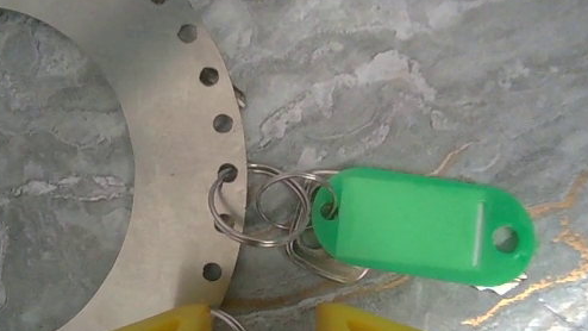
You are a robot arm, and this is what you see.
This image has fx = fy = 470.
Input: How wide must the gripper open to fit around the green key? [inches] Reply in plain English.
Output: The physical width of the green key comes out to 0.9 inches.
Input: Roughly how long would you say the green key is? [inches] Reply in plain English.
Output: The actual length of the green key is close to 2.0 inches.
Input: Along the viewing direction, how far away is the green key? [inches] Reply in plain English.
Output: Looking through the camera, the green key is about 4.1 inches away.
